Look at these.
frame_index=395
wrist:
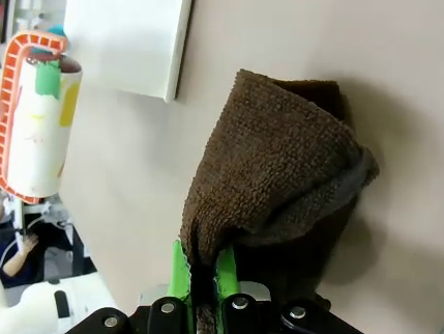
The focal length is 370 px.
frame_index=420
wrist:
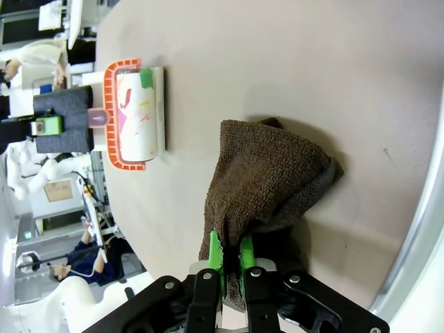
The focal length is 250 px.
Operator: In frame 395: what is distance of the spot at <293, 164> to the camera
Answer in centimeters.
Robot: Roughly 12.1 cm.
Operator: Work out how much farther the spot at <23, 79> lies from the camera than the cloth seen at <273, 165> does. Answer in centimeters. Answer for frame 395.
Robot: 10.8 cm more distance.
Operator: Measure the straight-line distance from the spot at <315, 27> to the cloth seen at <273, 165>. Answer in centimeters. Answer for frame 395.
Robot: Just about 12.5 cm.
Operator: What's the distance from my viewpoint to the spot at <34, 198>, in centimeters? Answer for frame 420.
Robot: The camera is 430.5 cm from the spot at <34, 198>.
